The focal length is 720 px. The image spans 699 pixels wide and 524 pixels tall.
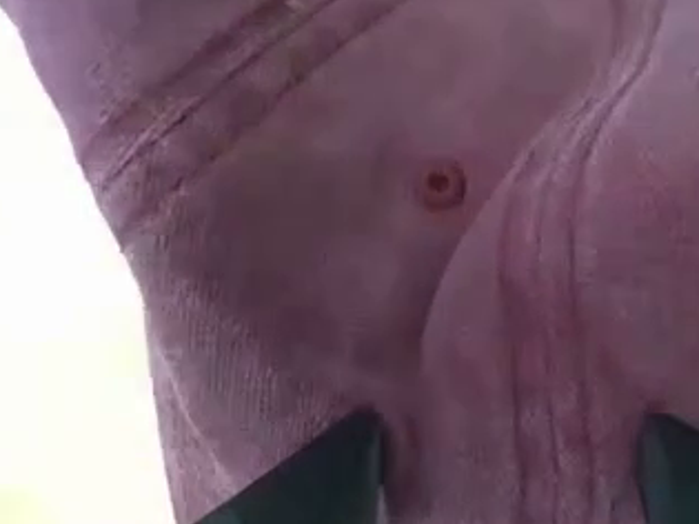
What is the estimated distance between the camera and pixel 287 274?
0.381 feet

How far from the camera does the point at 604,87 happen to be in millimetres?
108

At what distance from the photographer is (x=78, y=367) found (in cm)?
16.3

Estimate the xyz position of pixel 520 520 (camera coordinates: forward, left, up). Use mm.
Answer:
(108, -27, -40)

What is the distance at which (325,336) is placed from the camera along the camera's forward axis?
0.115 metres

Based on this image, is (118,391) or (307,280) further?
(118,391)

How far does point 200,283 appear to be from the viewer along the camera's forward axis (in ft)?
0.384

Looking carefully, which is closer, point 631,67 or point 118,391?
point 631,67

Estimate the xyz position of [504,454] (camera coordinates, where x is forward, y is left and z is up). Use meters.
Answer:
(0.107, -0.024, -0.030)

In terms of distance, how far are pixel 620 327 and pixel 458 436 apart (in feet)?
0.098

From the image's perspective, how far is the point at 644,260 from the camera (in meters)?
0.104

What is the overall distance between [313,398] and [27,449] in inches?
3.51

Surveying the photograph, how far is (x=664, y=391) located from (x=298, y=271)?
6.0 cm

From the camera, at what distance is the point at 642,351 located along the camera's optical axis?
104mm

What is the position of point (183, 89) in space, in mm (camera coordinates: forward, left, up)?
(117, 25, 26)

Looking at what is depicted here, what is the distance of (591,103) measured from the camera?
0.355ft

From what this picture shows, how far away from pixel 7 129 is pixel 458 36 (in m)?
0.090

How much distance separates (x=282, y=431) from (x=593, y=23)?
0.263ft

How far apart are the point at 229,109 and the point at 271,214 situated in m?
0.017

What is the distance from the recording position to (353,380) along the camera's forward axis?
114 millimetres
